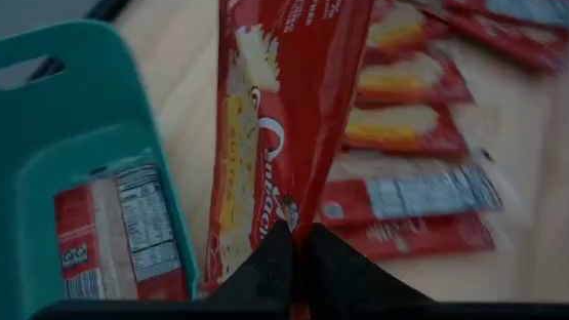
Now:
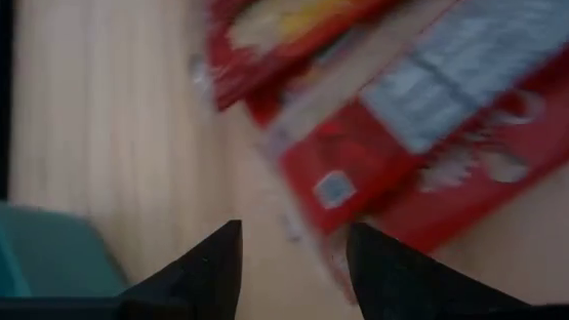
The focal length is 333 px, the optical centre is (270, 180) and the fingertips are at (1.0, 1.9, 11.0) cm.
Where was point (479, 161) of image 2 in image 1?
[393, 236]
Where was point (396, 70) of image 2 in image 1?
[385, 180]
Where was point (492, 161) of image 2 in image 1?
[398, 240]
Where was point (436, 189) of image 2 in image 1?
[372, 237]
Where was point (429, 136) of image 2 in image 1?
[383, 214]
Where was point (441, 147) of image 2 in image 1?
[384, 222]
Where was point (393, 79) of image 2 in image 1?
[382, 183]
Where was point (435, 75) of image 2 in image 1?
[398, 193]
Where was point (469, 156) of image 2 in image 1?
[390, 232]
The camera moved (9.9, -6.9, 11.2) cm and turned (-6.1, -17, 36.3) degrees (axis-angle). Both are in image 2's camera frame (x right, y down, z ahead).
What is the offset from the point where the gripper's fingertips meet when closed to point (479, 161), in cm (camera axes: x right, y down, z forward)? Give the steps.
Match in image 1: (393, 236)
Lens distortion: small
Without the rotation = (393, 236) rotated by (6.1, 17, -36.3) degrees = (517, 76)
Shift in y = 76 - 161 = -85 px
Pixels from centre = 76 - 180 = -104 px
Depth = (focal length * move down - pixels from centre * move ahead) / shift = (333 * (-6.9) - (-104) * 11.2) / (-85) = (-2297.7 - (-1164.8)) / (-85) = -1132.9 / (-85) = 13.3 cm
Right of the camera = (x - centre x) * depth / focal length = (479 - 270) * 13.3 / 333 = 8.3 cm
Down from the camera = (y - centre y) * depth / focal length = (161 - 180) * 13.3 / 333 = -0.8 cm
From the fingertips = (right, down, depth) - fingertips = (8.3, -0.8, 13.3) - (1.0, 1.9, 11.0) = (7.3, -2.7, 2.3) cm
Is that point where the fingertips would close? no
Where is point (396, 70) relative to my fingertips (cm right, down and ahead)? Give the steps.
Match in image 1: (385, 180)
Lens distortion: small
Without the rotation = (385, 180) rotated by (6.1, 17, -36.3) degrees = (468, 29)
Shift in x = 468 - 396 = 72 px
Pixels from centre = 468 - 270 = 198 px
Depth = (focal length * move right - pixels from centre * move ahead) / shift = (333 * 9.9 - 198 * 11.2) / 72 = (3296.7 - 2217.6) / 72 = 1079.1 / 72 = 15.0 cm
Right of the camera = (x - centre x) * depth / focal length = (396 - 270) * 15.0 / 333 = 5.7 cm
Down from the camera = (y - centre y) * depth / focal length = (70 - 180) * 15.0 / 333 = -5.0 cm
From the fingertips = (right, down, depth) - fingertips = (5.7, -5.0, 15.0) - (1.0, 1.9, 11.0) = (4.7, -6.9, 4.0) cm
Is that point where the fingertips would close? no
